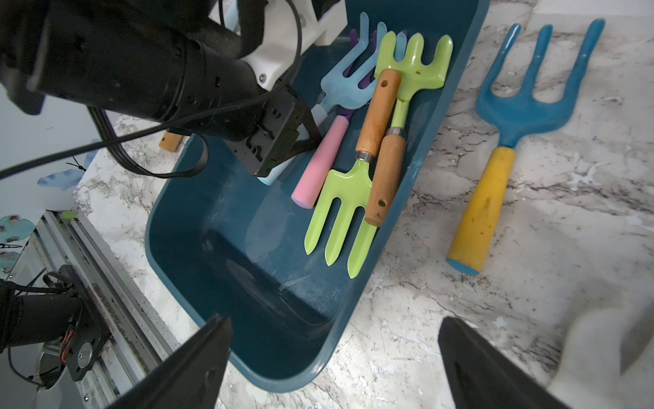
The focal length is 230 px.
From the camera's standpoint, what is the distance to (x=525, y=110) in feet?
0.649

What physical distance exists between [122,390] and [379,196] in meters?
0.400

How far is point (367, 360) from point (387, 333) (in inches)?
1.12

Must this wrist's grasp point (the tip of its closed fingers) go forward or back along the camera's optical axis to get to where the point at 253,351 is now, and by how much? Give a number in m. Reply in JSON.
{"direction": "forward", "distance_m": 0.085}

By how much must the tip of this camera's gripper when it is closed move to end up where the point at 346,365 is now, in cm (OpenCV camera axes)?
(1.6, 8.6, 11.1)

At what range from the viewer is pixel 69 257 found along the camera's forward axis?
42.9 cm

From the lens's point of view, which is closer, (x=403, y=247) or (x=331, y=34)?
(x=331, y=34)

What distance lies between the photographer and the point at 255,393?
0.232 m

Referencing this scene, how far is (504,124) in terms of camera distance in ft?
0.653

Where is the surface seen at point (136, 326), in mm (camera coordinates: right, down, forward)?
(-280, 167, 331)

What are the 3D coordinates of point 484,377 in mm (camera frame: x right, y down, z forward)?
(49, 51, 71)

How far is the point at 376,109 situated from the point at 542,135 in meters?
0.143

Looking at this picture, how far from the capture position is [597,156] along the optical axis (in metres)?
0.179

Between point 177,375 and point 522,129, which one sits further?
point 522,129

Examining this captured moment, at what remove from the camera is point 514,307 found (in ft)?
0.571

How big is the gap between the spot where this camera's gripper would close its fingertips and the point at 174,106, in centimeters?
13.3

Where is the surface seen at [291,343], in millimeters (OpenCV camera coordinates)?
(-33, 118, 206)

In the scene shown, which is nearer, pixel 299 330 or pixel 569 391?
pixel 569 391

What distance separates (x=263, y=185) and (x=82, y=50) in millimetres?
206

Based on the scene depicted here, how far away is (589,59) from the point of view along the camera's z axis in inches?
7.80

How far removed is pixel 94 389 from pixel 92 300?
0.119m

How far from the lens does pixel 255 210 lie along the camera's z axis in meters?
0.288

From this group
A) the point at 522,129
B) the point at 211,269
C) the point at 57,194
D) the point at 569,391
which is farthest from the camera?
the point at 57,194

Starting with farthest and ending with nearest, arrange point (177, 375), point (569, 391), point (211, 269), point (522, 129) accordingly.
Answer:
1. point (211, 269)
2. point (522, 129)
3. point (569, 391)
4. point (177, 375)

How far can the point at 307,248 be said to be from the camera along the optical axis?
23.8cm

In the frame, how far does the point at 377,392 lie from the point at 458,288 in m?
0.106

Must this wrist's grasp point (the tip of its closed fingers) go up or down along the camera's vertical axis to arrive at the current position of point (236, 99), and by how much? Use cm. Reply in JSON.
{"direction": "up", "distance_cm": 11.4}
